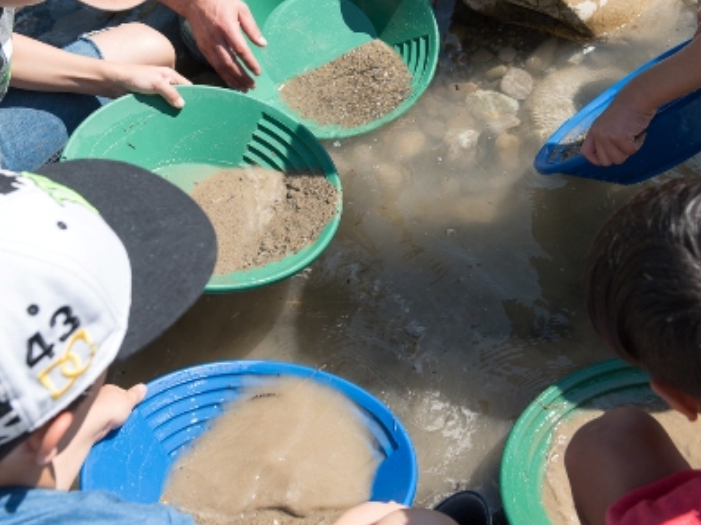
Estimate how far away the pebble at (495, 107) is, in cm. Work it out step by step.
Opposite edges: (465, 100), (518, 111)
Actual size: about 15.8 cm
Size in the image = sqrt((518 - 465)^2 + (111 - 100)^2) = 54 px
Focal length: about 960 px
Distance = focal length * actual size / size in the image = 960 * 15.8 / 54 = 280.9 cm
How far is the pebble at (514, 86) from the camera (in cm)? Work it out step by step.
Opposite edges: (502, 76), (531, 90)
Actual size: about 9.5 cm
Size in the image = sqrt((531 - 502)^2 + (90 - 76)^2) = 32 px
Distance = focal length * actual size / size in the image = 960 * 9.5 / 32 = 285.0 cm
